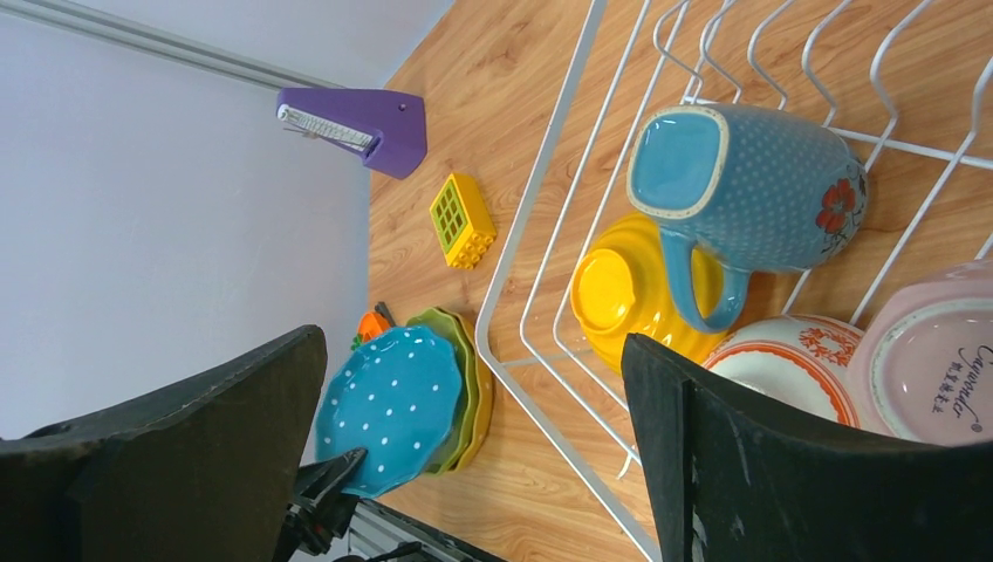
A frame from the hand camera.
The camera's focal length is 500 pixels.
Should a planner that only sees the right half of the picture be able to grasp the blue mug? Return JSON.
Answer:
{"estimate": "yes"}
If you push the blue mug toward the centre of the photo, on which side of it are you, right or left? Return JSON.
Answer:
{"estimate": "right"}
